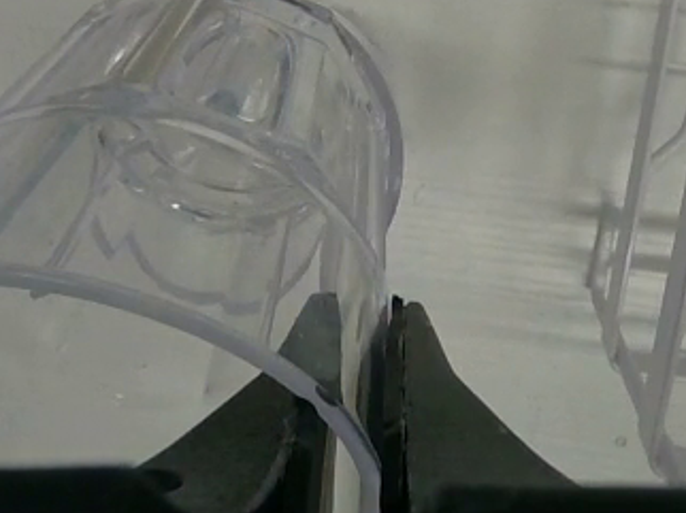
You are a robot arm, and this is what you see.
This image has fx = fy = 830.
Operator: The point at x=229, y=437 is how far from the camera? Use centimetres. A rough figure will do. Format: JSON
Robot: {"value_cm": 9}
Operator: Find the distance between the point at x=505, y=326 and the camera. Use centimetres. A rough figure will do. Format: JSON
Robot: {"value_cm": 30}
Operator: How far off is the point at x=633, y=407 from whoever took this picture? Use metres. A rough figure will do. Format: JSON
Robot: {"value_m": 0.30}
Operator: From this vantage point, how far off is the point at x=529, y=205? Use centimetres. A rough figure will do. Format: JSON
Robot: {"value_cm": 28}
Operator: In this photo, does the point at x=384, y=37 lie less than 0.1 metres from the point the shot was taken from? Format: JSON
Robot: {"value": false}
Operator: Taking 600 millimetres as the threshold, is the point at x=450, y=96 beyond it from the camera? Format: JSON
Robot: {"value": false}
